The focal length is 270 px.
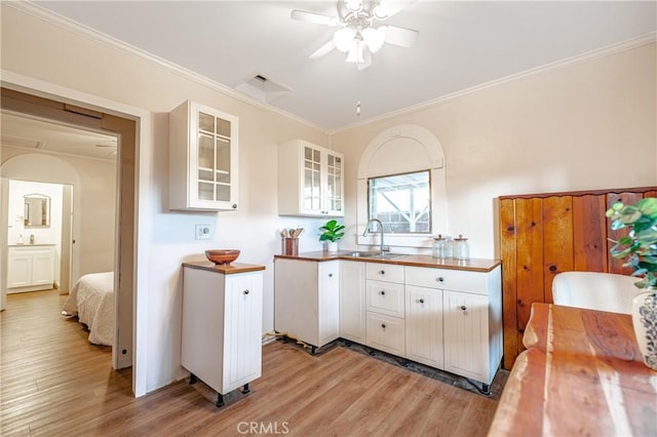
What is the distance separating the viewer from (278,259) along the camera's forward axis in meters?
2.87

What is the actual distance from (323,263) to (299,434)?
131 cm

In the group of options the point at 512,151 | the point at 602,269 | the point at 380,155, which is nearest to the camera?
the point at 602,269

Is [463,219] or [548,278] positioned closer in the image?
[548,278]

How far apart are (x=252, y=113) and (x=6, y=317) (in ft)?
13.7

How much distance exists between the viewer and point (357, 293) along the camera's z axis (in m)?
2.61

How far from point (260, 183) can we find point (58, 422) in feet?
7.17

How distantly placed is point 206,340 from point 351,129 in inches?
109

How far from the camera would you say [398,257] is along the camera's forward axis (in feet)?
8.52

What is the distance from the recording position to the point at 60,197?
552cm

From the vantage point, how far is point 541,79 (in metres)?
2.22

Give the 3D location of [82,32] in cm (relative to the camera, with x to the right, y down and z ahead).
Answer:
(-158, -120, 175)

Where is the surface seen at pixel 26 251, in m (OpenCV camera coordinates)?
(-5.57, 0.61, 5.02)

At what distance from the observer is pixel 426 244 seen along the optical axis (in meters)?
2.79

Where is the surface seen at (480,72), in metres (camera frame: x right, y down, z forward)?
(1.28, -1.23, 2.29)

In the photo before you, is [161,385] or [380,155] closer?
[161,385]

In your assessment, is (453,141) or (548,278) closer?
(548,278)

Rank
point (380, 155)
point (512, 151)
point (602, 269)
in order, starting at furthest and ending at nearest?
point (380, 155)
point (512, 151)
point (602, 269)

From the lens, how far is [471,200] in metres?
2.54

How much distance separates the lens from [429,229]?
9.17ft

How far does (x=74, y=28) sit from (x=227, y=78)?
98 cm

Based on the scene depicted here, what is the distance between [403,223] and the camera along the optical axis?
3020 millimetres

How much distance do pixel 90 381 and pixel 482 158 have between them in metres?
3.72
